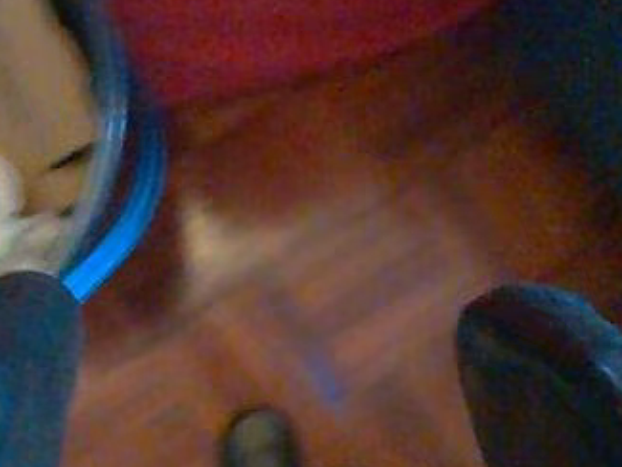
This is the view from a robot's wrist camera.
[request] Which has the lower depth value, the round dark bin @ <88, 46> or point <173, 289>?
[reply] The round dark bin @ <88, 46>.
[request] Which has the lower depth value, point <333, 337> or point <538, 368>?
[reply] Point <538, 368>.
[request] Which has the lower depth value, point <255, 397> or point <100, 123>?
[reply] Point <100, 123>.
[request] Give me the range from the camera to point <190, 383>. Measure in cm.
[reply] 61.8 centimeters.
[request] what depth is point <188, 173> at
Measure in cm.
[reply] 64.1 centimeters.
